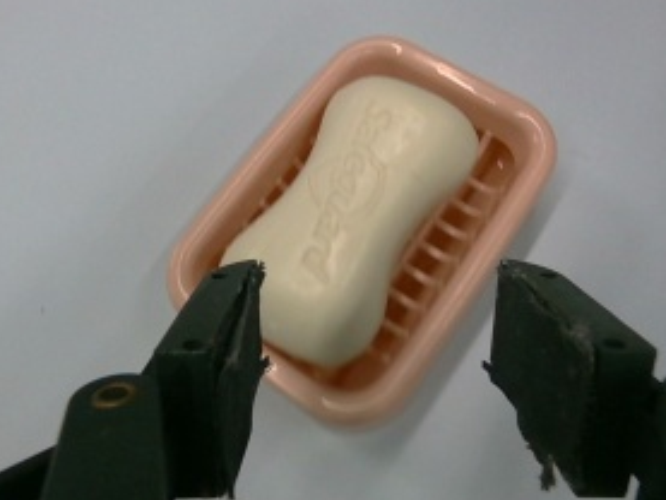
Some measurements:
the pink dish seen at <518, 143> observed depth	17.2 centimeters
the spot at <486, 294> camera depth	18.6 centimeters
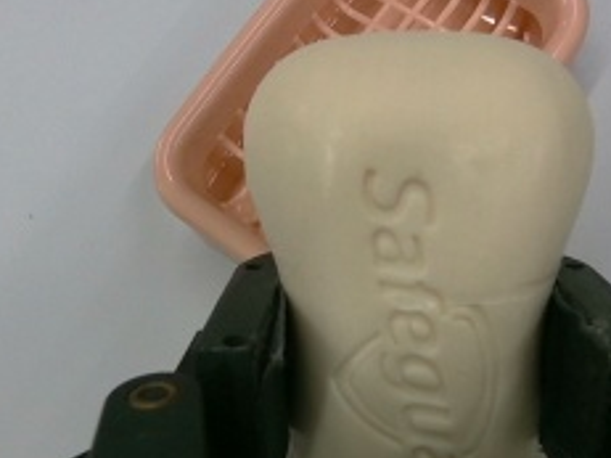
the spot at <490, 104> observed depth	6.7 centimeters
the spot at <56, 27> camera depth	23.4 centimeters
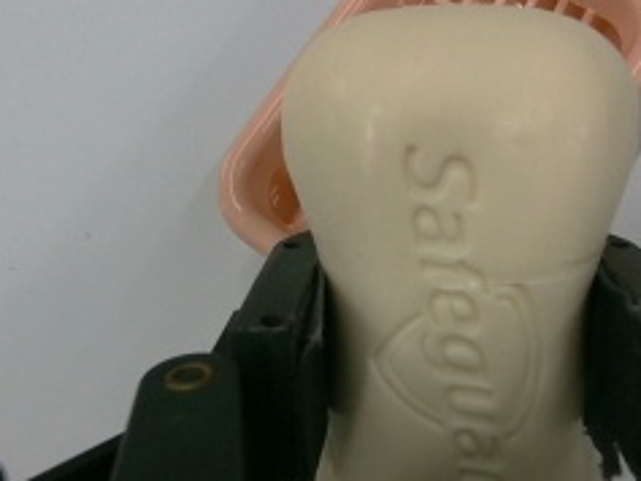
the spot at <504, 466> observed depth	7.6 centimeters
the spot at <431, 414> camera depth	7.6 centimeters
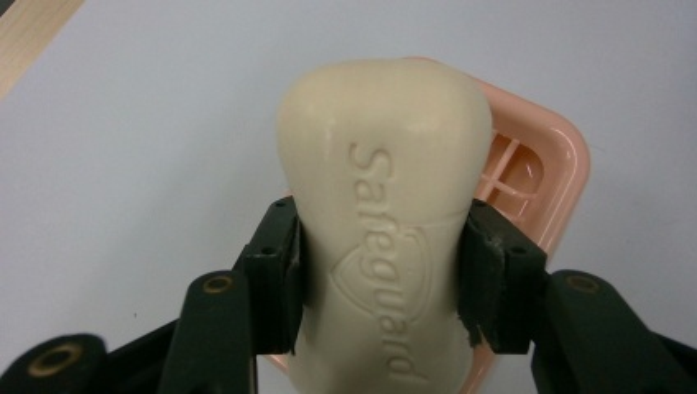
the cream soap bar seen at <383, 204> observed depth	7.1 centimeters
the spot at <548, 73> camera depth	16.9 centimeters
